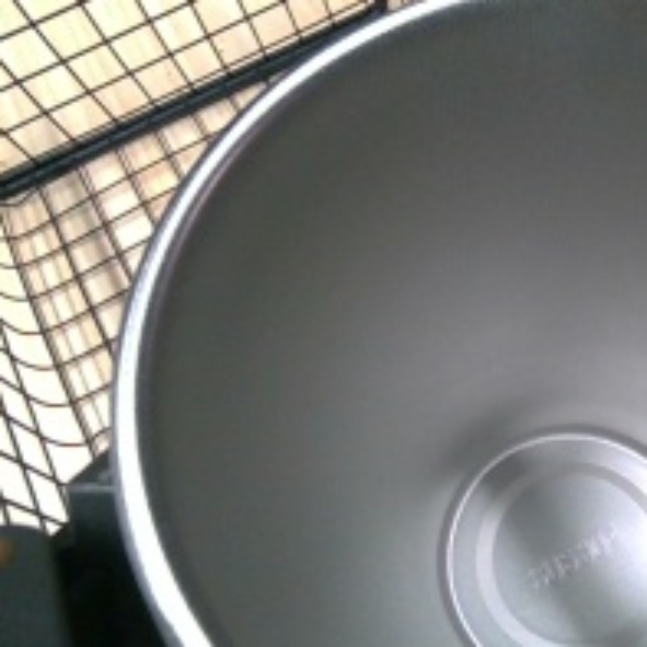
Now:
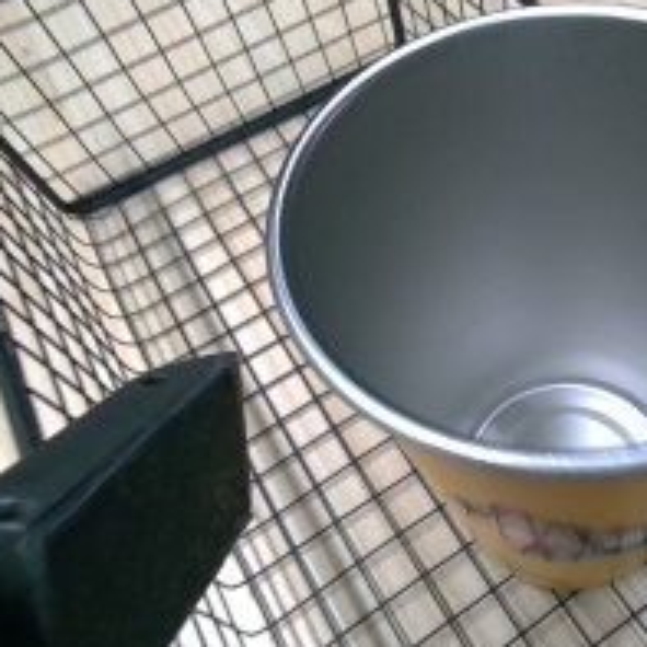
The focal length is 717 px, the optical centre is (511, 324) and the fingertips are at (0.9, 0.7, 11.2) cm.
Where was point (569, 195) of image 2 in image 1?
[595, 224]
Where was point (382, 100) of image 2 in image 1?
[331, 100]
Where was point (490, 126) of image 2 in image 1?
[490, 140]
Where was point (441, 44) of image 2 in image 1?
[419, 25]
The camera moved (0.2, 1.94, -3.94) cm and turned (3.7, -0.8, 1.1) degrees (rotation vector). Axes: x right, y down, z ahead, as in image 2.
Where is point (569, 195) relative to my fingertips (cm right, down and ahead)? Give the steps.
Same point in image 1: (595, 224)
Lens distortion: small
Without the rotation = (595, 224) rotated by (-3.7, 0.8, -1.1) degrees = (603, 269)
Shift in y = 269 - 195 = 74 px
Pixels from centre = 269 - 324 = -55 px
Depth = (focal length * move down - pixels from centre * move ahead) / shift = (717 * 1.94 - (-55) * (-3.94)) / 74 = (1390.98 - 216.7) / 74 = 1174.28 / 74 = 15.9 cm
Right of the camera = (x - centre x) * depth / focal length = (569 - 511) * 15.9 / 717 = 1.3 cm
Down from the camera = (y - centre y) * depth / focal length = (195 - 324) * 15.9 / 717 = -2.9 cm
From the fingertips = (right, down, depth) - fingertips = (1.3, -2.9, 15.9) - (0.9, 0.7, 11.2) = (0.4, -3.6, 4.7) cm
Between the fingers? no
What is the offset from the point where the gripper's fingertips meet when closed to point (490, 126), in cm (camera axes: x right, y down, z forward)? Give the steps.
Same point in image 1: (490, 140)
Lens distortion: small
Without the rotation = (490, 140) rotated by (-3.7, 0.8, -1.1) degrees = (497, 189)
Shift in y = 189 - 126 = 63 px
Pixels from centre = 189 - 324 = -135 px
Depth = (focal length * move down - pixels from centre * move ahead) / shift = (717 * 1.94 - (-135) * (-3.94)) / 63 = (1390.98 - 531.9) / 63 = 859.08 / 63 = 13.6 cm
Right of the camera = (x - centre x) * depth / focal length = (490 - 511) * 13.6 / 717 = -0.4 cm
Down from the camera = (y - centre y) * depth / focal length = (126 - 324) * 13.6 / 717 = -3.8 cm
From the fingertips = (right, down, depth) - fingertips = (-0.4, -3.8, 13.6) - (0.9, 0.7, 11.2) = (-1.3, -4.5, 2.4) cm
Between the fingers? no
